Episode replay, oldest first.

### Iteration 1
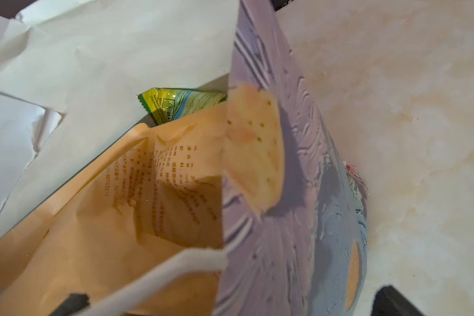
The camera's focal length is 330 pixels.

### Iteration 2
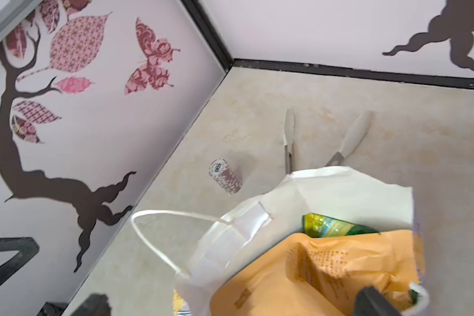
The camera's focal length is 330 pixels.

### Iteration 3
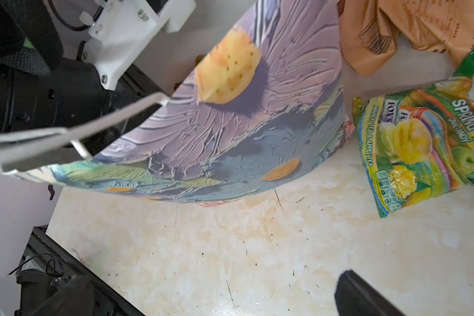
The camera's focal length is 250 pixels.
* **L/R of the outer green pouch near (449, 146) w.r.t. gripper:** Right.
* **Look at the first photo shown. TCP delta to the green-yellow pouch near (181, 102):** Left: 2.9 cm, up: 0.2 cm, forward: 13.0 cm.
